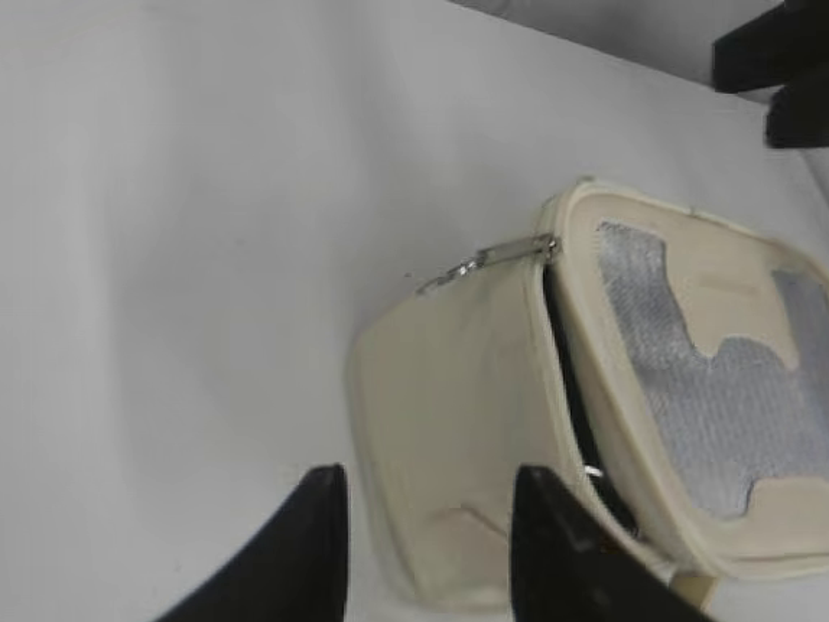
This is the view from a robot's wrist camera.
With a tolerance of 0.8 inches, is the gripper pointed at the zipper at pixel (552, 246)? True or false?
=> False
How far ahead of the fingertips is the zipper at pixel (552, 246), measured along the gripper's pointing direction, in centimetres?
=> 14.4 centimetres
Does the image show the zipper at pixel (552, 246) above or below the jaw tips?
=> Above
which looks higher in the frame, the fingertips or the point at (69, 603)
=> The fingertips
